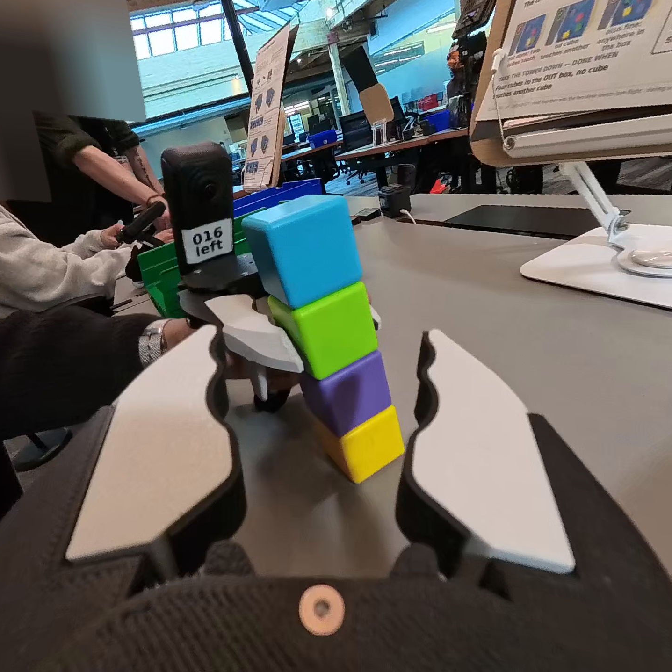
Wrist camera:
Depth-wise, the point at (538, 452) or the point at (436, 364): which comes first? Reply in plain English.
Pretty sure it's the point at (538, 452).
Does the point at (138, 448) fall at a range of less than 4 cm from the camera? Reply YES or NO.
NO
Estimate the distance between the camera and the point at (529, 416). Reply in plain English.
9.1 cm from the camera.
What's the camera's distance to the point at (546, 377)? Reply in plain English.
Somewhere near 28.2 cm.
